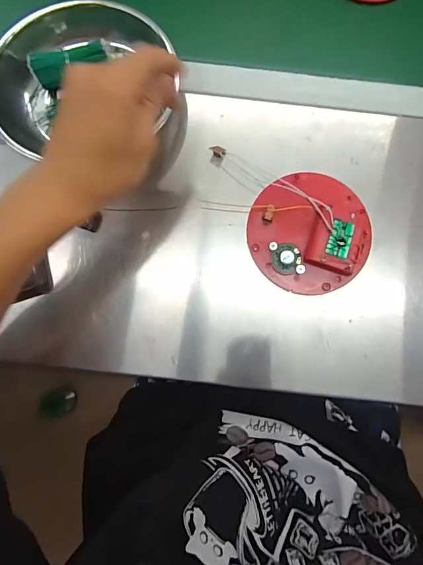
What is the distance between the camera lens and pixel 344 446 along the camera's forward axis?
1.431 feet

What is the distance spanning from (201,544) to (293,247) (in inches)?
9.43

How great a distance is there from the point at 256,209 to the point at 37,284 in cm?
22.0

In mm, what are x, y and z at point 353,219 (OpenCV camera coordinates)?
(138, -63, 341)

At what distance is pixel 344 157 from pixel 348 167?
1.2cm

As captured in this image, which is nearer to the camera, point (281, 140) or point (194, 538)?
point (194, 538)

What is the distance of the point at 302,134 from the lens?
37.6 centimetres

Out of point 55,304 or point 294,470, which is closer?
point 294,470

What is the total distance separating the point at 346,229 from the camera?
1.115 ft

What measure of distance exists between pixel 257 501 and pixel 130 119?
324 millimetres

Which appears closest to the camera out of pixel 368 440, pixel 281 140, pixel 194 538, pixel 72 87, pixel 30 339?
pixel 72 87

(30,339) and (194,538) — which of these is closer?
(194,538)

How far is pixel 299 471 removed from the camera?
40.0 centimetres

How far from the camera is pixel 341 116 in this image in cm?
36.9

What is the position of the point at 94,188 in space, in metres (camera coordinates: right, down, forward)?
(-0.081, -0.069, 0.264)

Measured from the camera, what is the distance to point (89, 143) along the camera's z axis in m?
0.248

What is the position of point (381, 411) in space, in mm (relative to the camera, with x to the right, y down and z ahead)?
(201, 146, 441)

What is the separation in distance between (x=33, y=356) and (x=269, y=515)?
0.377 meters

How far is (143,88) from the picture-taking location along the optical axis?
0.820 ft

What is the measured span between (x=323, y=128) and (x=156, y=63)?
0.199m

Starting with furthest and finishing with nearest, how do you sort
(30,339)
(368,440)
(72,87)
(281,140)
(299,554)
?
(30,339) > (368,440) > (281,140) > (299,554) > (72,87)

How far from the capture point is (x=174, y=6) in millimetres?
495

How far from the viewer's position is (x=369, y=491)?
38.7cm
